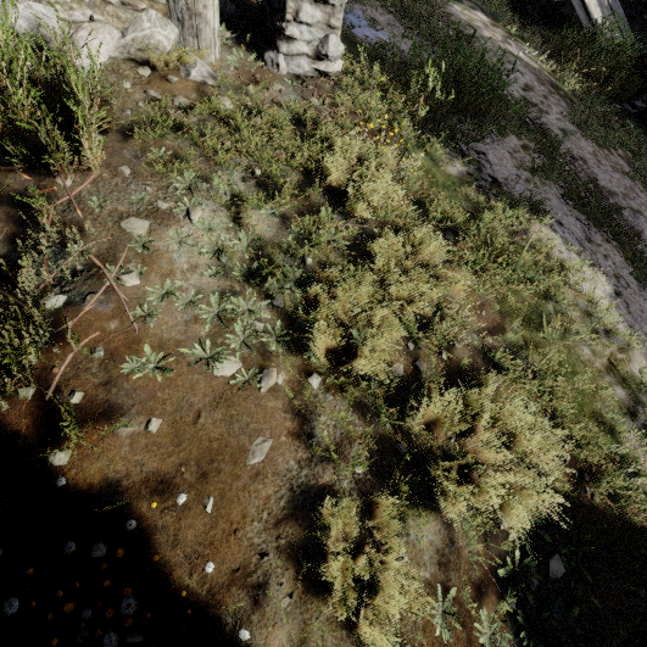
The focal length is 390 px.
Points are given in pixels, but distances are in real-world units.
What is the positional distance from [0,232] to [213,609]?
2.32 meters

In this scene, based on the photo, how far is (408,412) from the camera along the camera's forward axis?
8.19 feet

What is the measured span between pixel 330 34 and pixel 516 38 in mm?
4788

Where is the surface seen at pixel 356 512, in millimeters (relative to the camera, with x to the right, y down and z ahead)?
(170, 979, 2110)

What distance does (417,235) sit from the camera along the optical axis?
10.2 feet

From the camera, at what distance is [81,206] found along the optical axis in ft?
8.00

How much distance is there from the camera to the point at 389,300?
9.51 feet

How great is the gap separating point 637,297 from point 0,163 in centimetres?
531

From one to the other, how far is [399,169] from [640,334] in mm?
2551

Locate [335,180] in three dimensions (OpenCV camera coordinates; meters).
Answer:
(0.10, -1.19, 3.15)

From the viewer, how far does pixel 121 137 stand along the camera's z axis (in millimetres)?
2781

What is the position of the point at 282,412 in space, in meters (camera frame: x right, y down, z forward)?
(-0.24, 0.50, 2.24)

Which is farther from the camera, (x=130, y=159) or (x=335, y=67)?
(x=335, y=67)

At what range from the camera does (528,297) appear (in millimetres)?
3356

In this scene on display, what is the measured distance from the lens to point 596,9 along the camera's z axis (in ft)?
24.8

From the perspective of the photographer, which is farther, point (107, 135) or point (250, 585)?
point (107, 135)

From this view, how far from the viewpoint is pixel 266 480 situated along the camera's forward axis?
206 centimetres

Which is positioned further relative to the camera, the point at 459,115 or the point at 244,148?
the point at 459,115

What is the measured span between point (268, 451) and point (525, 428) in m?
1.57

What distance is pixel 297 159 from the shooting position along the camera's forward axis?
3.12 metres

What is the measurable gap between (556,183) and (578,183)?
1.14 feet

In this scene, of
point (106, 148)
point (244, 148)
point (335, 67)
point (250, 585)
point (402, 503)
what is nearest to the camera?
point (250, 585)

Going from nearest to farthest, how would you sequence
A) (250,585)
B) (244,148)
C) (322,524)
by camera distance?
(250,585)
(322,524)
(244,148)
